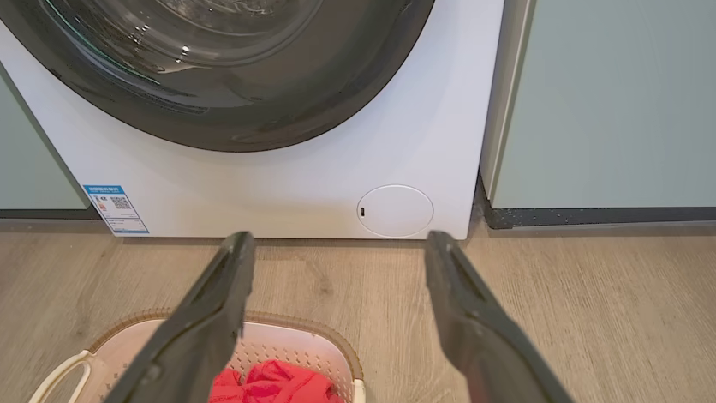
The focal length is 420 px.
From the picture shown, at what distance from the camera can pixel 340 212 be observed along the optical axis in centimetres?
65.1

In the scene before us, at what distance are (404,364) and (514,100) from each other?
1.196 ft

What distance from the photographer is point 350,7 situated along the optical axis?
0.413 m

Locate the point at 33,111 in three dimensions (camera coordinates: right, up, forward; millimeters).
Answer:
(-448, 123, 545)

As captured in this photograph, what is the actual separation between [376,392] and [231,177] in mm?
348

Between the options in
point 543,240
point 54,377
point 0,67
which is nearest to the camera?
point 54,377

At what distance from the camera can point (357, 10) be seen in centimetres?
41.2

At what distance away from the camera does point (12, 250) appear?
0.767 metres

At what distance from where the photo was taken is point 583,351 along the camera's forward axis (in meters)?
0.574

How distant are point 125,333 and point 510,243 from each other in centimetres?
56.7

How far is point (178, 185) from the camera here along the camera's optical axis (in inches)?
24.66

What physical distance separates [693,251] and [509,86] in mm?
441

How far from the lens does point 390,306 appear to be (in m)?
0.633

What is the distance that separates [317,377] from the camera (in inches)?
18.23

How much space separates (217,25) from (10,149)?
42.1 cm

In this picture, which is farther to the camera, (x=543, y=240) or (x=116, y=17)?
(x=543, y=240)

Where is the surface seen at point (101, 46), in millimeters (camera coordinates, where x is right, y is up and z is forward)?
(-300, 180, 463)

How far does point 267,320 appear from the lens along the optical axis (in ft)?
1.504

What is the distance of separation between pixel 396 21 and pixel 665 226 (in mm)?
608

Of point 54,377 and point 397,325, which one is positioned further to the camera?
point 397,325

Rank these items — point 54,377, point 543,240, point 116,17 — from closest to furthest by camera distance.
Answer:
point 54,377 → point 116,17 → point 543,240

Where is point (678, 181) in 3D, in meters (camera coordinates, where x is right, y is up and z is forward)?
(0.450, 0.029, 0.609)

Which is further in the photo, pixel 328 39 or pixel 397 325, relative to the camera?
pixel 397 325
